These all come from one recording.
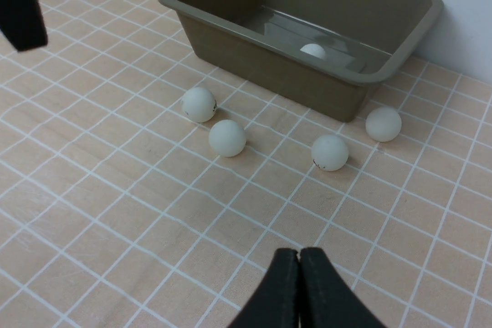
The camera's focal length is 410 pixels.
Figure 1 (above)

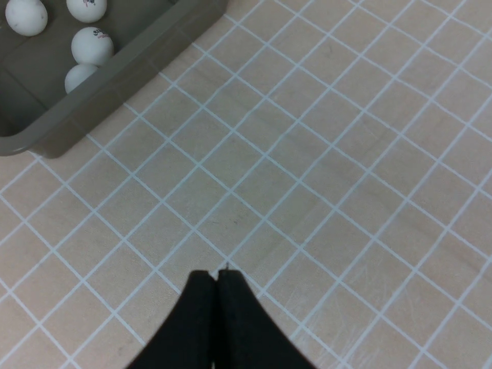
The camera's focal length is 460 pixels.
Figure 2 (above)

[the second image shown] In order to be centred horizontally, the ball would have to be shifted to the right.
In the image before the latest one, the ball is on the right.
